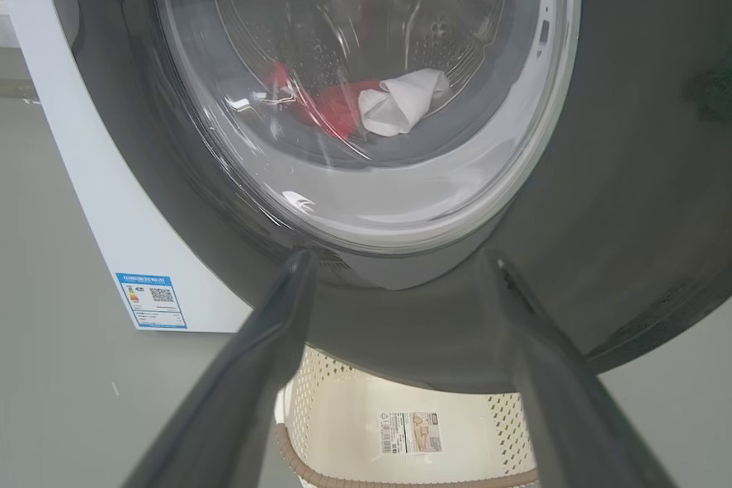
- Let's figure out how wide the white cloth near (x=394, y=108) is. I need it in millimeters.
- Close to 62mm.
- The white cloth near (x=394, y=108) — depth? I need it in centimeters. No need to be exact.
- About 49cm from the camera.
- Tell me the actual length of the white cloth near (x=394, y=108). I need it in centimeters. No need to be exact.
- 11cm end to end.
